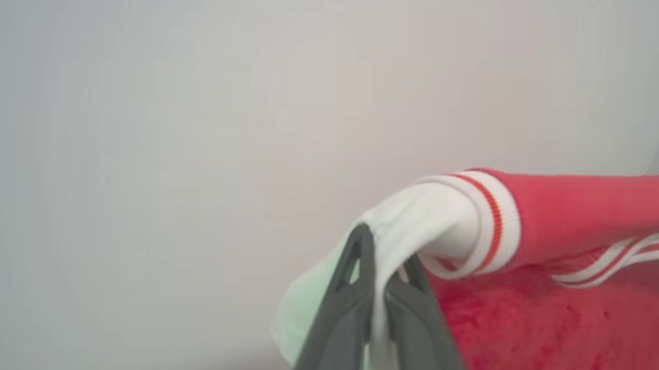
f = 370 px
Q1. how much behind the point at (20, 156) is the point at (159, 253)
A) 13 centimeters
B) 4 centimeters
C) 9 centimeters
D) 6 centimeters
A1. D)

Q2. I want to know how far the point at (452, 88) is from the point at (52, 149).
A) 52 centimeters
B) 32 centimeters
C) 20 centimeters
A2. B)

Q3. I'm checking: the point at (446, 15) further than 18 centimeters from the camera?
A) No
B) Yes
A3. B)

Q4. Tell me how far into the scene the point at (452, 88) sits, measured from the camera.
A) 60 centimeters
B) 34 centimeters
C) 104 centimeters
D) 20 centimeters
A4. B)

Q5. Estimate the camera's range to the point at (302, 50).
A) 65 centimeters
B) 43 centimeters
C) 29 centimeters
A5. C)

Q6. Estimate how far from the lens the point at (52, 149) is.
A) 41 centimeters
B) 27 centimeters
A6. B)

Q7. how far away is the point at (288, 7) from the camera in this shot
A) 13 centimeters
B) 27 centimeters
C) 57 centimeters
A7. B)

Q8. If I drew a straight line from the point at (446, 15) to the point at (159, 253), how long would it be?
A) 65 centimeters
B) 32 centimeters
C) 8 centimeters
D) 16 centimeters
A8. B)

